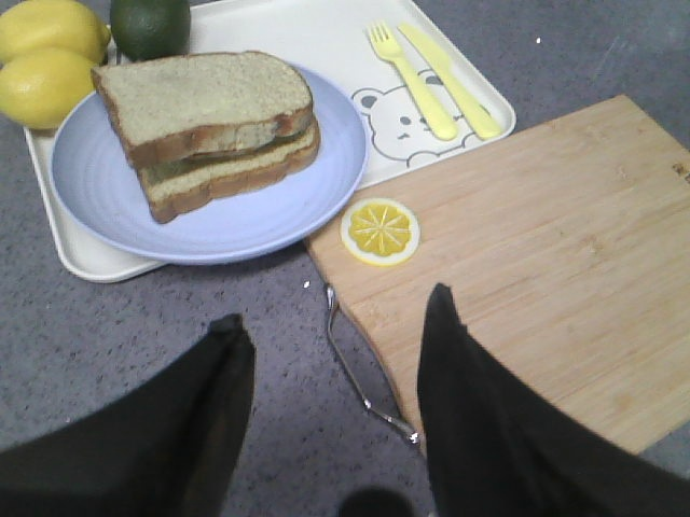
<question>After a horizontal flip of the image, would the bread at 214,102 sit on the left side of the yellow lemon slice at 380,228?</question>
<answer>no</answer>
<question>With x increasing to the right across the image, is the x-coordinate of the yellow lemon slice at 380,228 greater than that of the bread at 214,102?</question>
<answer>yes</answer>
